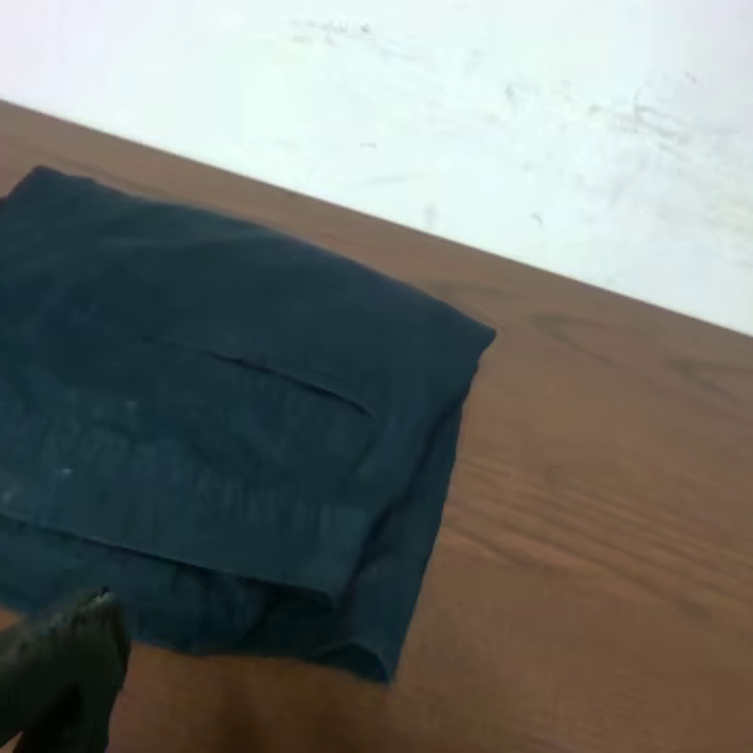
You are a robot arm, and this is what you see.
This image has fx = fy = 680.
**if the hand moves 70mm straight ahead, does it still fall short of the black garment at x=120, y=396**
Yes

**Operator question: is the black garment at x=120, y=396 on the right of the gripper?**
No

